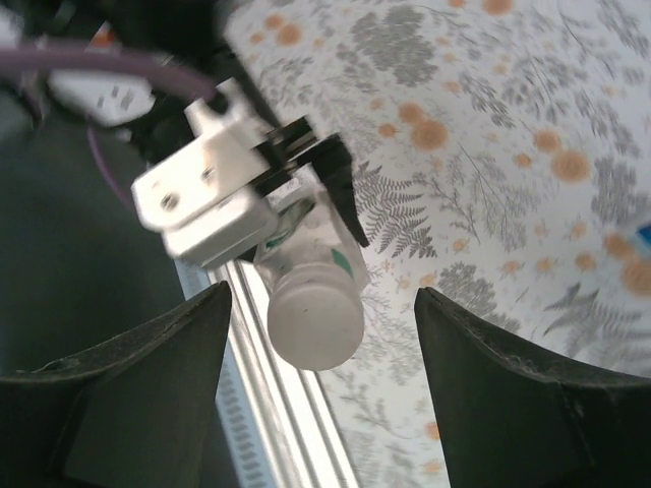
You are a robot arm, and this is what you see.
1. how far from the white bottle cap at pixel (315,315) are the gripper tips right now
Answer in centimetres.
1.1 cm, roughly.
